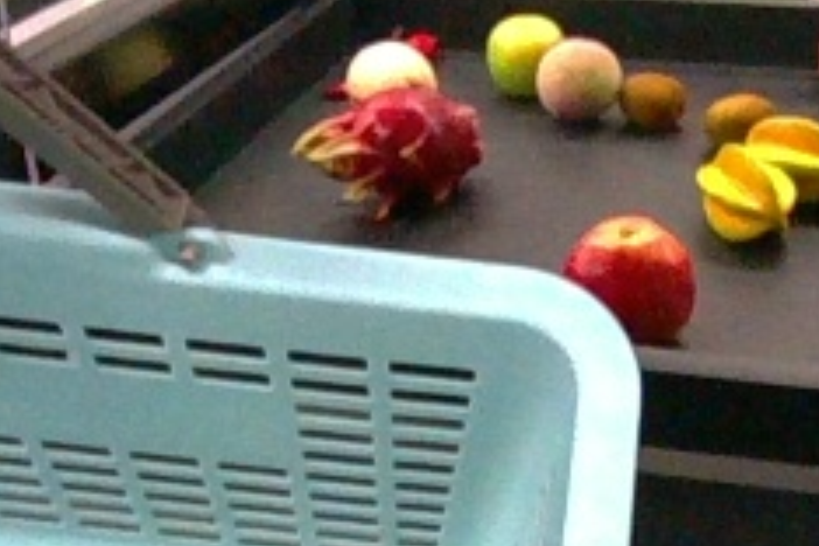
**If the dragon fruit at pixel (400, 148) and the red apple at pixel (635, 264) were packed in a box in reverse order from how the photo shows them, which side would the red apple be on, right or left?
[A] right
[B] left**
B

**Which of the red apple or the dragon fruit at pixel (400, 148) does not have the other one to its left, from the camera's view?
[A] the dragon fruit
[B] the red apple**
A

